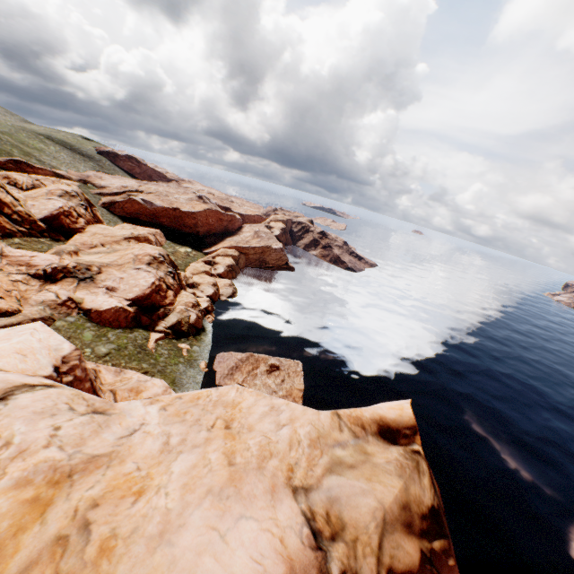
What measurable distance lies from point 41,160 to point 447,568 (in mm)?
102957

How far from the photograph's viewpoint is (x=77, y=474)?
6.99m

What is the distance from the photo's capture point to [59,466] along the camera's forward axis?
697 cm

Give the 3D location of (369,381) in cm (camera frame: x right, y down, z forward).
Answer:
(1383, 1577, 4784)

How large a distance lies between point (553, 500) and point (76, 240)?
79316 mm

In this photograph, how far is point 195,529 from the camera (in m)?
7.11

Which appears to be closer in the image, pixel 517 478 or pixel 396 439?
pixel 396 439

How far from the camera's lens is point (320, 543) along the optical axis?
782 cm

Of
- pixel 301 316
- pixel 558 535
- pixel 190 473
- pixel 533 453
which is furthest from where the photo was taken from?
pixel 301 316

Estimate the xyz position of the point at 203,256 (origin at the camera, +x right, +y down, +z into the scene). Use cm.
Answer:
(-2210, -792, 7562)

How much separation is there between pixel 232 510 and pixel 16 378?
7.89 m

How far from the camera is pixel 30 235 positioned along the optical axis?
4566cm

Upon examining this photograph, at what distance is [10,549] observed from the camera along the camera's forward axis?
5.39 m

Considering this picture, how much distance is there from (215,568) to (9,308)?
3832 cm

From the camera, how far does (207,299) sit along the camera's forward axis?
54.4m

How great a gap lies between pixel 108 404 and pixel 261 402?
5.45 m

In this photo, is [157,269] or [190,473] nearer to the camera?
[190,473]

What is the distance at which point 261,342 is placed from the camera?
165ft

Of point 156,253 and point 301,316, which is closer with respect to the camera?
point 156,253

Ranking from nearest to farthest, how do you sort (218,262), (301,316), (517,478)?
(517,478)
(301,316)
(218,262)

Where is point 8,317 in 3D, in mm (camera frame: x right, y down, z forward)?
(-29928, 3229, 30844)

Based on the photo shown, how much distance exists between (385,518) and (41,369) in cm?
1464

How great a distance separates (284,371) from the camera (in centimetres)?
4253
